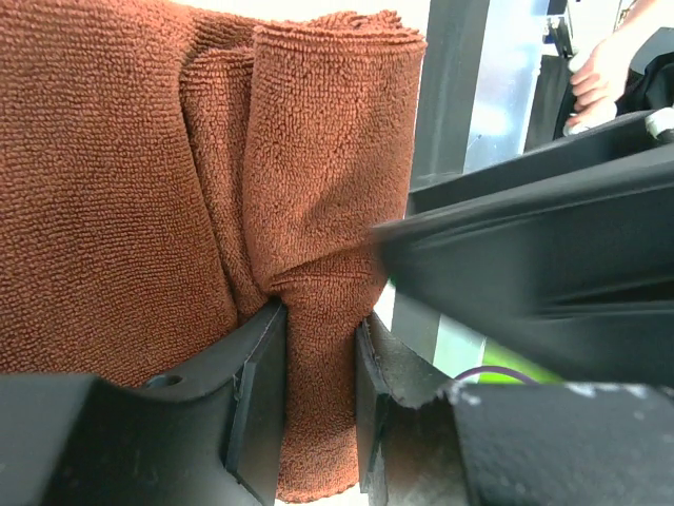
The side offset from the fingertips to the brown towel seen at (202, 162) works out to 3 cm to the left.
